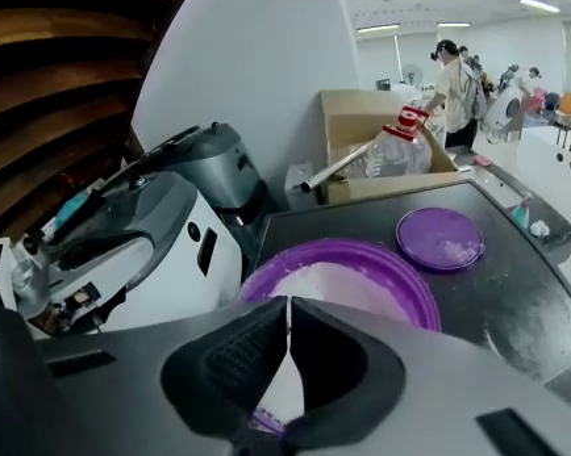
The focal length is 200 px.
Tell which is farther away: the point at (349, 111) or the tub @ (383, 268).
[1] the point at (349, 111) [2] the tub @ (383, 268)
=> [1]
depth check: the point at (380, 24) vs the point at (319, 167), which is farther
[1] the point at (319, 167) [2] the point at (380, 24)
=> [2]
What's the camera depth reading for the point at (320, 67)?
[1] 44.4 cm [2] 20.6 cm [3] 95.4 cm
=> [3]
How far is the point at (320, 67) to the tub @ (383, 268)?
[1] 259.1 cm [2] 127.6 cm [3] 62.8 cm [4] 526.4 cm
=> [2]
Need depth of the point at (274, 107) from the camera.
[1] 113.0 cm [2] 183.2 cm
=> [1]
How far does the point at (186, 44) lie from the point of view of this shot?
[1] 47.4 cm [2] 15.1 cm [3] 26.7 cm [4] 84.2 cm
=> [4]
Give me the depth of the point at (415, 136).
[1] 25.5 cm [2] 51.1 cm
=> [2]
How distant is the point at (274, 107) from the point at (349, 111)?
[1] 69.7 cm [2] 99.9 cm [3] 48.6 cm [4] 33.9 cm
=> [3]
